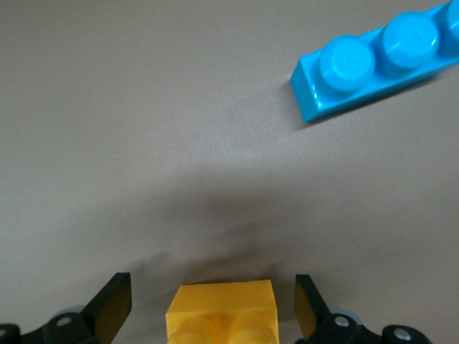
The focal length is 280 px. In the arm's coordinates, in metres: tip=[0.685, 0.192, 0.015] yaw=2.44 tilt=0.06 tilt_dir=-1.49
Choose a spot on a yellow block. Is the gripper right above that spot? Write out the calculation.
Yellow block: pixel (216, 313)
Spot straight below the gripper: (218, 264)
Error right in the picture ~ 0.002 m
Error up in the picture ~ -0.015 m
Picture right, in the arm's axes = (cos(yaw), sin(yaw)) = (cos(2.44), sin(2.44)) = (-0.764, 0.645)
Picture up, in the arm's axes = (-sin(yaw), cos(yaw)) = (-0.645, -0.764)
Move = error right * picture right + error up * picture up = 0.002 * (-0.764, 0.645) + (-0.015) * (-0.645, -0.764) = (0.008, 0.013) m
Goal = tip + move = (0.685, 0.192) + (0.008, 0.013) = (0.693, 0.205) m
Length of the move = sqrt(0.008**2 + 0.013**2) = 0.015 m
Lined up (within 0.02 m)? 0.015 < 0.02, so yes
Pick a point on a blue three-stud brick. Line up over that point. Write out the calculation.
Blue three-stud brick: pixel (354, 71)
Spot straight below the gripper: (218, 264)
Error right in the picture ~ 0.072 m
Error up in the picture ~ 0.111 m
Picture right, in the arm's axes = (cos(yaw), sin(yaw)) = (cos(2.44), sin(2.44)) = (-0.764, 0.645)
Picture up, in the arm's axes = (-sin(yaw), cos(yaw)) = (-0.645, -0.764)
Move = error right * picture right + error up * picture up = 0.072 * (-0.764, 0.645) + 0.111 * (-0.645, -0.764) = (-0.127, -0.038) m
Goal = tip + move = (0.685, 0.192) + (-0.127, -0.038) = (0.558, 0.154) m
Length of the move = sqrt((-0.127)**2 + (-0.038)**2) = 0.133 m
Lined up before the move (within 0.02 m)? 0.133 >= 0.02, so no
